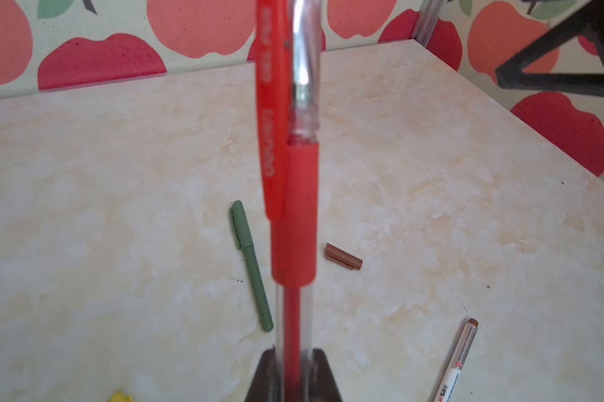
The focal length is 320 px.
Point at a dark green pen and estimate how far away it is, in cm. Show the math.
Position in the image: (237, 212)
Endpoints: (234, 203), (268, 331)
Size in pixels = √((268 − 234)² + (331 − 203)²) = 132 px
True size ≈ 13.4 cm
Depth = focal length × true size / size in pixels = 320 × 13.4 / 132 = 32.5 cm
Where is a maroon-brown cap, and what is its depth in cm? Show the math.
Position in the image: (338, 255)
Endpoints: (325, 249), (360, 267)
Size in pixels = √((360 − 325)² + (267 − 249)²) = 39 px
True size ≈ 4.1 cm
Depth = focal length × true size / size in pixels = 320 × 4.1 / 39 = 33.6 cm
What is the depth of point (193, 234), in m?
0.345
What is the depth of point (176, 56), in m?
0.553
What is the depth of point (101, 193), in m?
0.360
